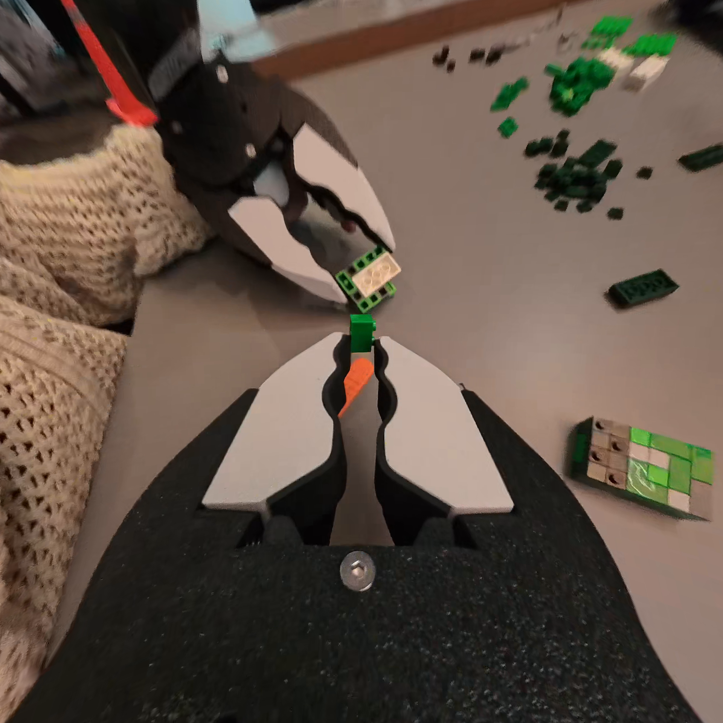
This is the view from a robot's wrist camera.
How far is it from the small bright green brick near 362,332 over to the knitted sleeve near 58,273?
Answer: 28.2 centimeters
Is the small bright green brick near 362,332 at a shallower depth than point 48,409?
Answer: yes
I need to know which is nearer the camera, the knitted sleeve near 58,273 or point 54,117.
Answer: the knitted sleeve near 58,273
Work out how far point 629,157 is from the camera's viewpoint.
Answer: 25.1 centimeters
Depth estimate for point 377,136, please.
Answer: 32.0 centimeters
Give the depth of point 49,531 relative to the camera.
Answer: 16.9 centimeters
